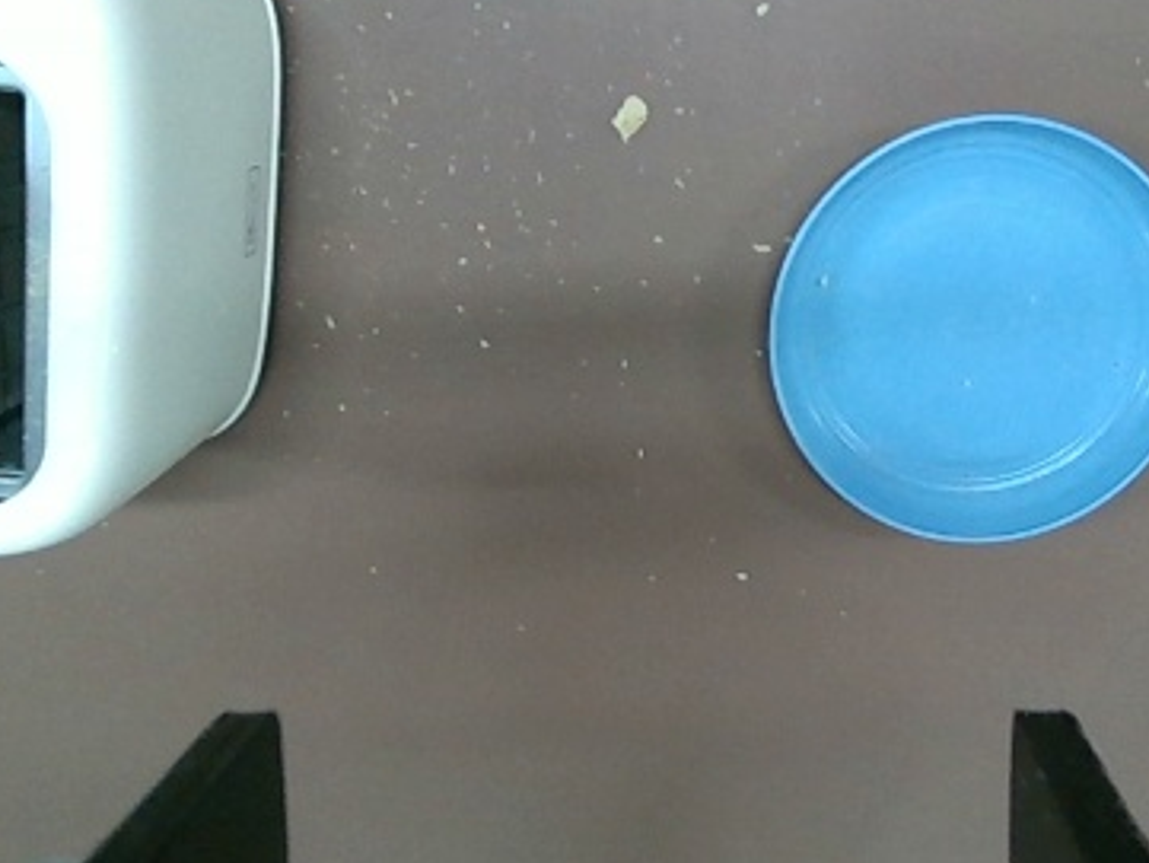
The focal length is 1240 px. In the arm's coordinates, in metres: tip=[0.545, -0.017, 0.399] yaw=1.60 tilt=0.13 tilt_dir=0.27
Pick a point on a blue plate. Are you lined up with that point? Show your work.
Blue plate: pixel (985, 320)
Going straight down, the gripper lands at: (677, 218)
Offset right in the image ≈ 0.142 m
Offset up in the image ≈ -0.051 m
Image right, in the arm's axes = (cos(yaw), sin(yaw)) = (cos(1.60), sin(1.60)) = (-0.029, 1.000)
Image up, in the arm's axes = (-sin(yaw), cos(yaw)) = (-1.000, -0.029)
Move = offset right * image right + offset up * image up = 0.142 * (-0.029, 1.000) + (-0.051) * (-1.000, -0.029) = (0.047, 0.143) m
Target = tip + move = (0.545, -0.017) + (0.047, 0.143) = (0.592, 0.126) m
Distance to move = sqrt(0.047^2 + 0.143^2) = 0.151 m
Lined up (within 0.02 m)? 0.151 >= 0.02, so no
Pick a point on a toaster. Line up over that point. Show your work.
Toaster: pixel (71, 42)
Going straight down, the gripper lands at: (677, 218)
Offset right in the image ≈ -0.184 m
Offset up in the image ≈ 0.088 m
Image right, in the arm's axes = (cos(yaw), sin(yaw)) = (cos(1.60), sin(1.60)) = (-0.029, 1.000)
Image up, in the arm's axes = (-sin(yaw), cos(yaw)) = (-1.000, -0.029)
Move = offset right * image right + offset up * image up = -0.184 * (-0.029, 1.000) + 0.088 * (-1.000, -0.029) = (-0.083, -0.187) m
Target = tip + move = (0.545, -0.017) + (-0.083, -0.187) = (0.462, -0.204) m
Distance to move = sqrt((-0.083)^2 + (-0.187)^2) = 0.205 m
Lined up to begin with (within 0.02 m)? 0.205 >= 0.02, so no
